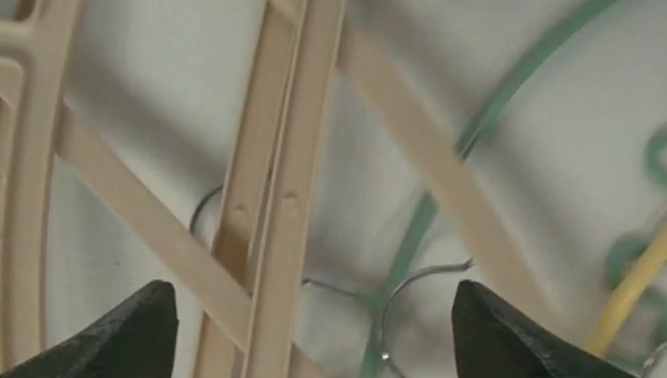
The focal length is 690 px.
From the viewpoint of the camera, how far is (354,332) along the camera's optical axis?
274 millimetres

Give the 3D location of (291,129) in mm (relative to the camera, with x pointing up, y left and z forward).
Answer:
(22, 16, 252)

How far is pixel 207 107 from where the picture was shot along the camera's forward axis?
10.94 inches

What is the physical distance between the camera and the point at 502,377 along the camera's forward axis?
109 mm

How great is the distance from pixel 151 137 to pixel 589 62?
18.3cm

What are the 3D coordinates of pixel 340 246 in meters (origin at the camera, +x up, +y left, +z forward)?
(-0.023, -0.003, 0.276)

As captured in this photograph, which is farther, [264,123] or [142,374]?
[264,123]

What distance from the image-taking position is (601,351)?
0.27 metres

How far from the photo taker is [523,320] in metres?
0.12

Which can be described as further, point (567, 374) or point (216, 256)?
point (216, 256)

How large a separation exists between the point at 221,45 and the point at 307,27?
0.04m

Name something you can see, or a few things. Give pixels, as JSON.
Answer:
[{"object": "crossed beige hangers", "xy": [277, 266]}]

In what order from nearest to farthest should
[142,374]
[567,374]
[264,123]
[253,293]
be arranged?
1. [567,374]
2. [142,374]
3. [253,293]
4. [264,123]

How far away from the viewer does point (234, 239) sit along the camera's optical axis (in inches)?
10.21

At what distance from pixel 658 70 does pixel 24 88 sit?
253mm

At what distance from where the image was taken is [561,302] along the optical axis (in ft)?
0.92

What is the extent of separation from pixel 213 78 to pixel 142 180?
0.05 meters

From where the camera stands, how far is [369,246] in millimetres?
277
